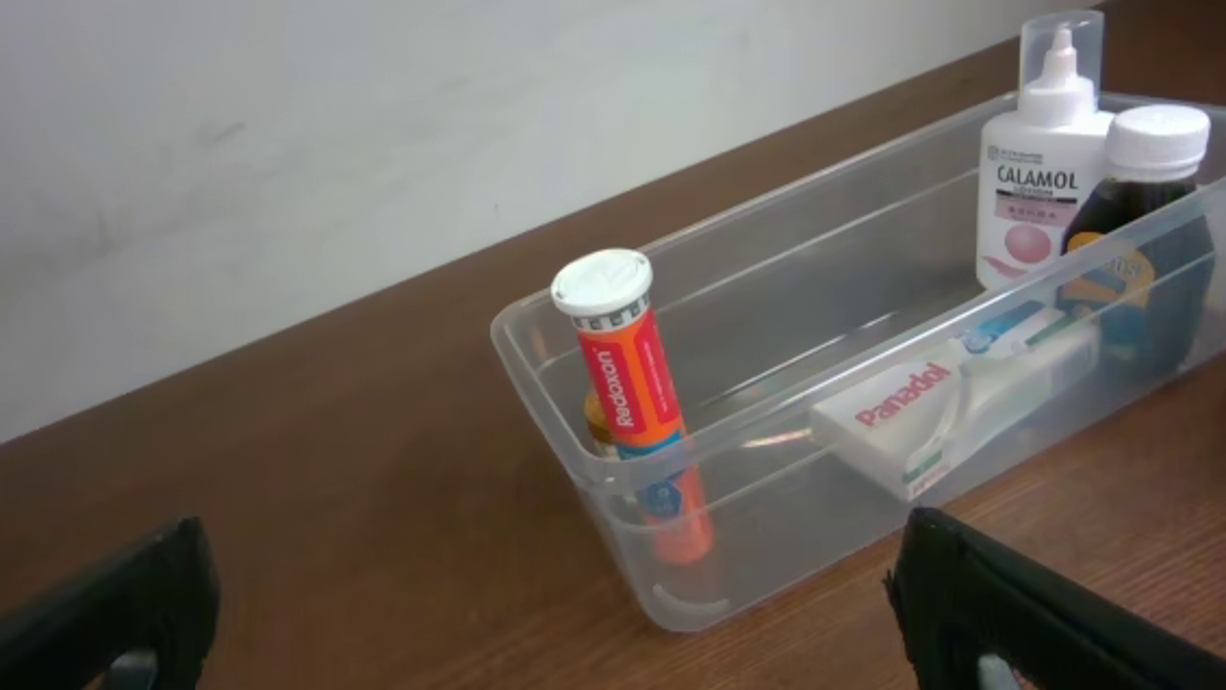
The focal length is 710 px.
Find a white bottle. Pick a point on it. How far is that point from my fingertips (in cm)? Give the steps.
Where the fingertips would meet: at (554, 550), depth ≈ 9.5 cm
White bottle: at (1044, 139), depth ≈ 32.4 cm
Forward = object depth - fingertip depth = 32.4 - 9.5 = 22.9 cm
Right of the fingertips ≈ 22.5 cm
Down from the fingertips ≈ -10.9 cm
Total distance = sqrt(forward^2 + right^2 + down^2) = sqrt(22.9^2 + 22.5^2 + (-10.9)^2) = 33.9 cm
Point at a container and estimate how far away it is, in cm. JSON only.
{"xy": [812, 287], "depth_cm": 36.3}
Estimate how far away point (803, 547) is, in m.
0.26
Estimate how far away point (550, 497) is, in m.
0.35
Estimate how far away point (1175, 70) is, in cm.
56.8
